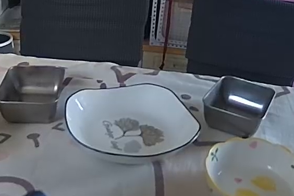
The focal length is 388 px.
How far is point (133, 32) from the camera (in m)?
1.14
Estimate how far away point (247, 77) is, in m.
1.26
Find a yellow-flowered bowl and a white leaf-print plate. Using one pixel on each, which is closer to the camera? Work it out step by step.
Yellow-flowered bowl: pixel (260, 179), depth ≈ 52.0 cm
White leaf-print plate: pixel (132, 124), depth ≈ 60.9 cm
Depths: 52.0 < 60.9
Closer to the camera: yellow-flowered bowl
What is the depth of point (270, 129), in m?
0.66
